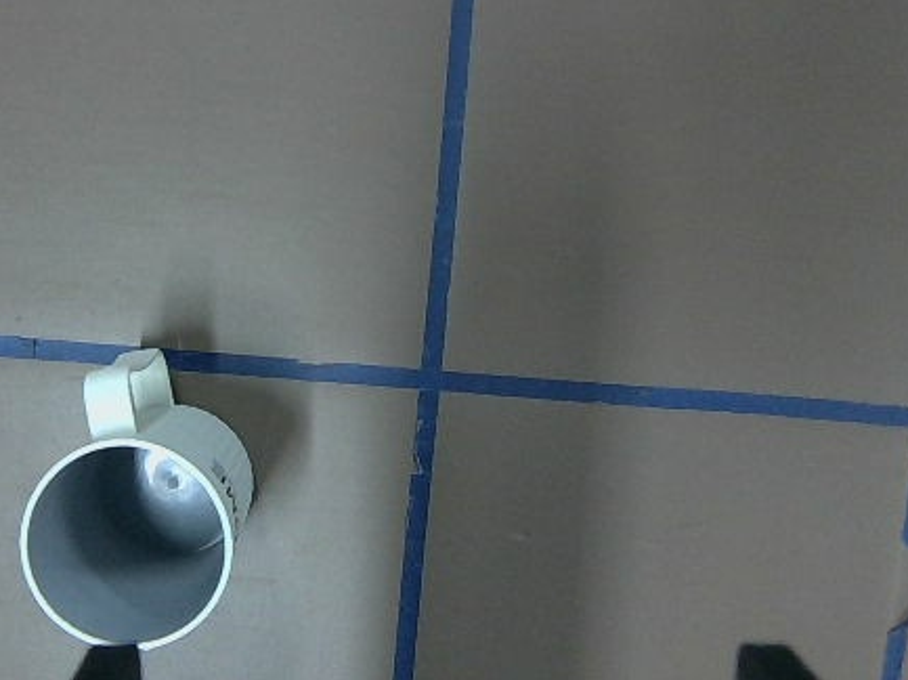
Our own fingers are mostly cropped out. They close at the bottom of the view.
teleop check: sideways distance from claw to the cup in cm? Tell me briefly.
12.2 cm to the left.
Teleop check — nudging the hand 70 cm forward, would it still be short of the cup?
no
